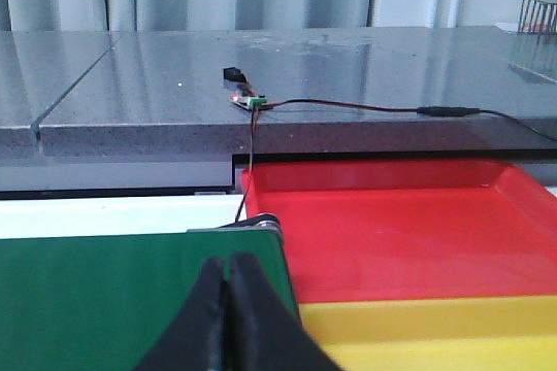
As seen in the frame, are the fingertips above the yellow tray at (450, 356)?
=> Yes.
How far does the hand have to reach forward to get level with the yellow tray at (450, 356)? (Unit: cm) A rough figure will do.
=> 21 cm.
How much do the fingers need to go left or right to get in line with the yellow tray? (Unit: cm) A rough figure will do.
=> Right 16 cm.
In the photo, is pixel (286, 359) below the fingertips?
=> Yes.
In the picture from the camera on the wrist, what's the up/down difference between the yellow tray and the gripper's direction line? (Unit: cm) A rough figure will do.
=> Down 20 cm.
